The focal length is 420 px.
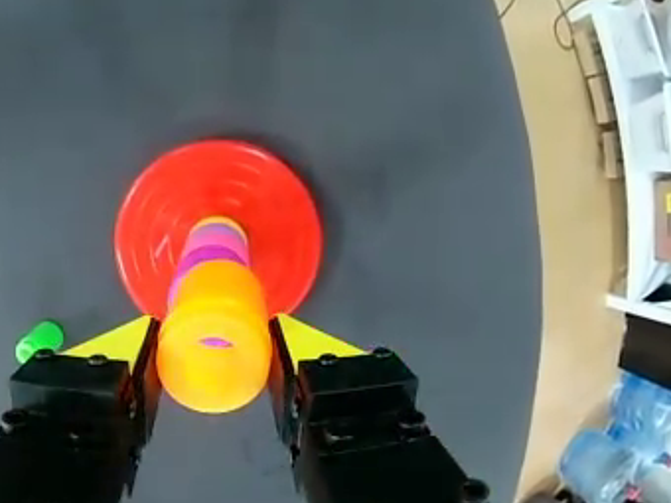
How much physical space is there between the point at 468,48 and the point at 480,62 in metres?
0.018

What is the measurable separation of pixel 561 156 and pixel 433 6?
1108 millimetres

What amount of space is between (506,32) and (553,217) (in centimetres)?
60.5

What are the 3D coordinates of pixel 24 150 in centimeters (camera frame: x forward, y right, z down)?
(28.8, -27.3, -8.1)

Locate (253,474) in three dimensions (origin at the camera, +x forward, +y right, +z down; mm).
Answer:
(381, -67, 233)

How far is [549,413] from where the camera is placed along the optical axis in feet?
4.608

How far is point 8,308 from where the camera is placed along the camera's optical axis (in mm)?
305

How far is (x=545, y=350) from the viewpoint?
1334mm

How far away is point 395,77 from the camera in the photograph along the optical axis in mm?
355

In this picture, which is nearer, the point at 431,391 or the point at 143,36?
the point at 143,36

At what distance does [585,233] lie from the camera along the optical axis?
1.306m

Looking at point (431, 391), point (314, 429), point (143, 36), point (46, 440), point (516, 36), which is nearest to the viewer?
point (46, 440)

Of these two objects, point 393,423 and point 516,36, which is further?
point 516,36

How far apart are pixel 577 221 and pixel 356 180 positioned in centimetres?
125.2

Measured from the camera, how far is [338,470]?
3.13 inches

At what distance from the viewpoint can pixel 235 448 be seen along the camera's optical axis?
0.373 meters

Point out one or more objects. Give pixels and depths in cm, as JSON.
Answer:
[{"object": "orange cylinder", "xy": [214, 346], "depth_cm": 11.3}]

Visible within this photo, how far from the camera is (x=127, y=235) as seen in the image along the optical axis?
0.994 ft
